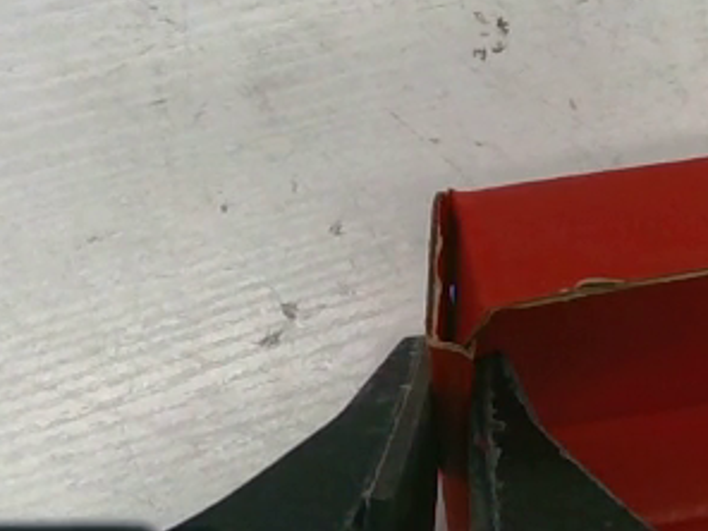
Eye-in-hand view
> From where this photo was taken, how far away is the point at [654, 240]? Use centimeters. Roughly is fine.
12cm
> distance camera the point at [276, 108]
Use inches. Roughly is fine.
8in
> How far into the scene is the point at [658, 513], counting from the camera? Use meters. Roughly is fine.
0.18m
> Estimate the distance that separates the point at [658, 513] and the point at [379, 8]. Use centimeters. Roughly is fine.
12cm
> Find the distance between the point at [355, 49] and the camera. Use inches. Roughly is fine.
8in
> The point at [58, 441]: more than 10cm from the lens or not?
yes
